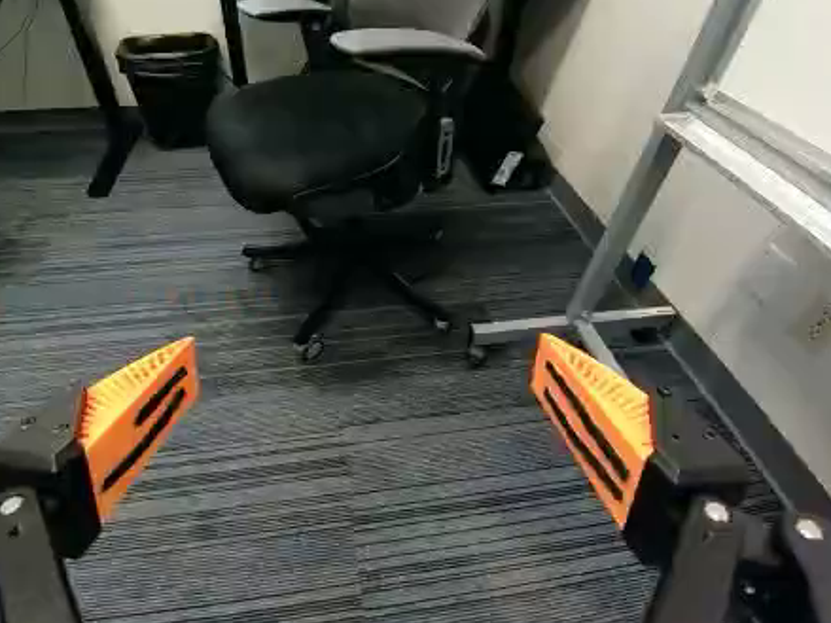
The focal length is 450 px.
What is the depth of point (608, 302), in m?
1.305
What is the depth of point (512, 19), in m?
1.821
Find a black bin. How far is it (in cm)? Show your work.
Location: (173, 71)
Opposite edges: (167, 34), (174, 146)
Size in the image = sqrt((174 - 167)^2 + (146 - 34)^2) = 112 px
True size ≈ 44.7 cm
Distance = focal length * true size / size in the image = 450 * 44.7 / 112 = 179.6 cm
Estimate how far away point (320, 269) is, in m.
1.387
